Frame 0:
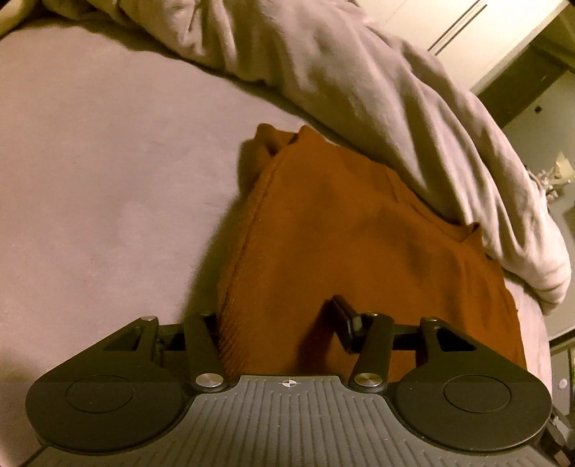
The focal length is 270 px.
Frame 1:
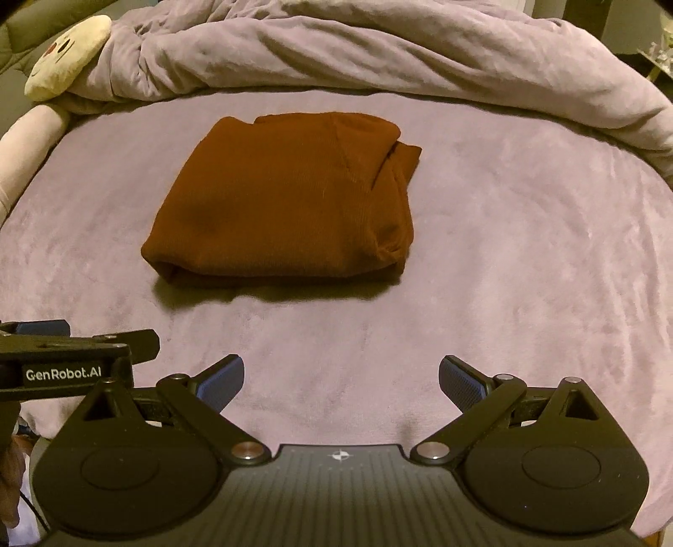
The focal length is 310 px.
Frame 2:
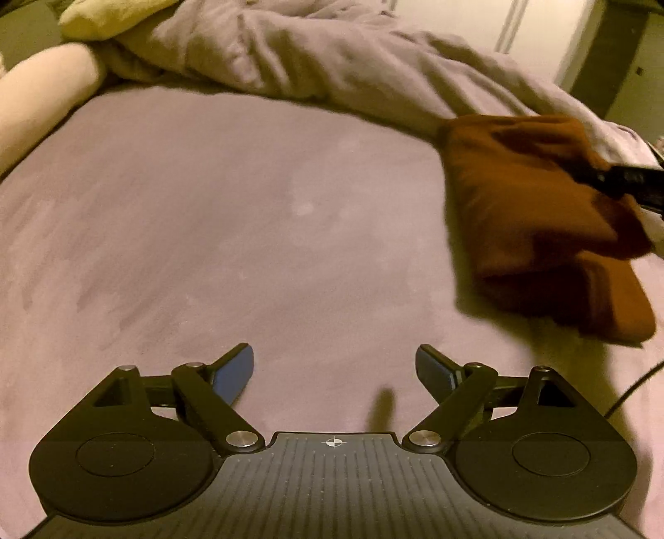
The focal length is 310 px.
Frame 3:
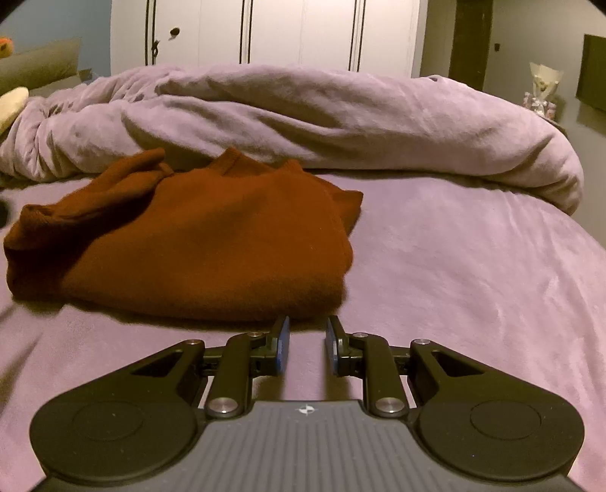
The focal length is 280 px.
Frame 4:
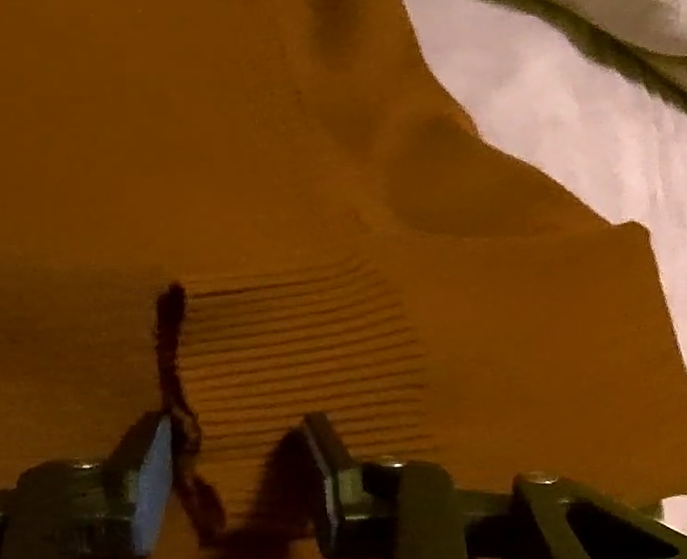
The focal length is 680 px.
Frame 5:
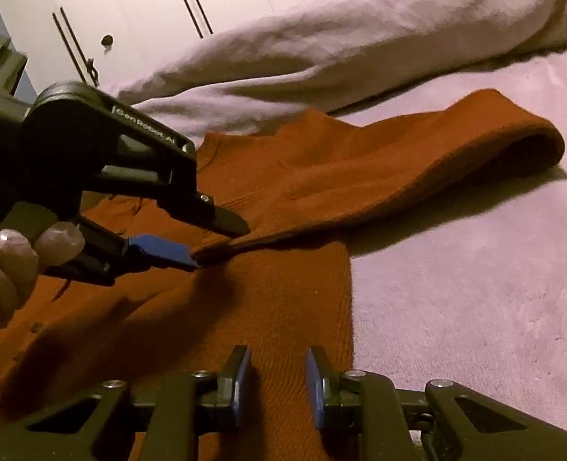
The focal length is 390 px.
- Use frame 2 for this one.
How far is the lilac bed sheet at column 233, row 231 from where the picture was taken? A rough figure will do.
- approximately 23 centimetres
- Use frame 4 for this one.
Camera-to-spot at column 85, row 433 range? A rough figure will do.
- approximately 14 centimetres
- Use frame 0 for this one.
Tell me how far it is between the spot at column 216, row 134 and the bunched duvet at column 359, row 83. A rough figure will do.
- approximately 17 centimetres
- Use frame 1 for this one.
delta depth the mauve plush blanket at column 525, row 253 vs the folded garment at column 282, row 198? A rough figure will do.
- approximately 4 centimetres
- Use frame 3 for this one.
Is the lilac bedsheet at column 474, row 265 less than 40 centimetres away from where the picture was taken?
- yes
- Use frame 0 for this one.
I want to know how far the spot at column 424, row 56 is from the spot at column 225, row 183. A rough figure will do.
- approximately 38 centimetres
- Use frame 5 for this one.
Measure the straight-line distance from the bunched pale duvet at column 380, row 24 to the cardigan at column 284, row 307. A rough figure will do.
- approximately 39 centimetres
